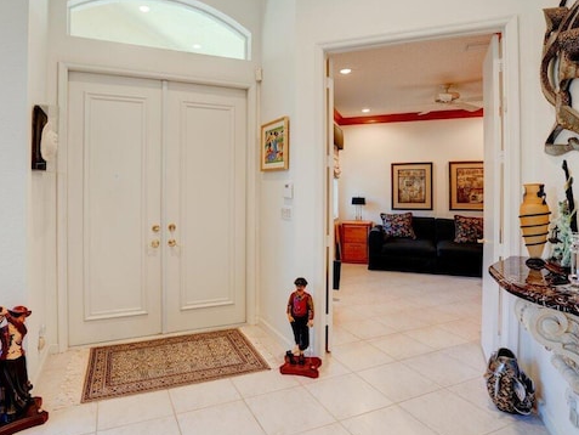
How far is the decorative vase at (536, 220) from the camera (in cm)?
183.0
